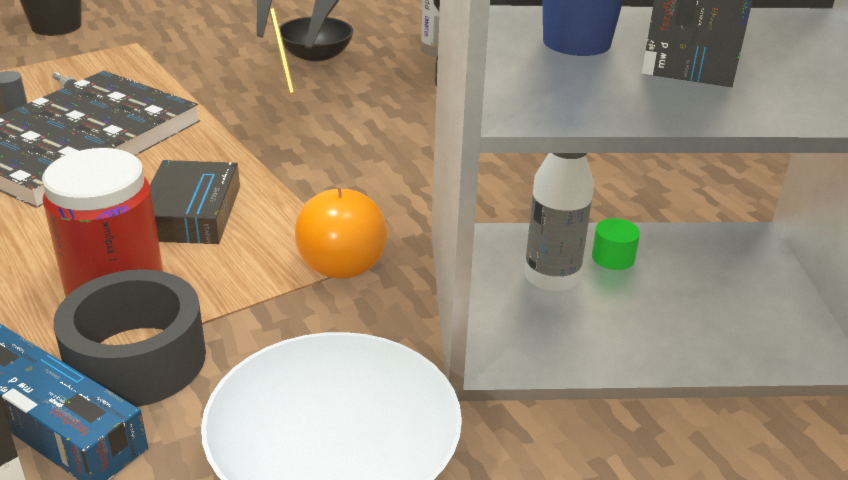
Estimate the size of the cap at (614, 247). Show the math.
Actual span ≈ 4.6 cm
Edges: (611, 269), (619, 219)
Span in pixels = sqrt((619 - 611)^2 + (269 - 219)^2) = 51 px
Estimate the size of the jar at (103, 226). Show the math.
Actual span ≈ 10.1 cm
Edges: (85, 150), (114, 272)
Span in pixels = sqrt((114 - 85)^2 + (272 - 150)^2) = 125 px
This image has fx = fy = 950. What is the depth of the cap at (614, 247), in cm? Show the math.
Depth = focal length * actual span / span in pixels = 950 * 4.6 / 51 = 85.7 cm
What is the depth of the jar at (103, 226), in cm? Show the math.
Depth = focal length * actual span / span in pixels = 950 * 10.1 / 125 = 76.8 cm
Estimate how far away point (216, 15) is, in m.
1.32
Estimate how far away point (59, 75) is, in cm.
110.7
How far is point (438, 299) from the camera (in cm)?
79.2
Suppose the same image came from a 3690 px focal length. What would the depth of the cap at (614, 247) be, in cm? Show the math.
Depth = focal length * actual span / span in pixels = 3690 * 4.6 / 51 = 332.8 cm
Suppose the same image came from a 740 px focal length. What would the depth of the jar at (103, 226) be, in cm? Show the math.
Depth = focal length * actual span / span in pixels = 740 * 10.1 / 125 = 59.8 cm
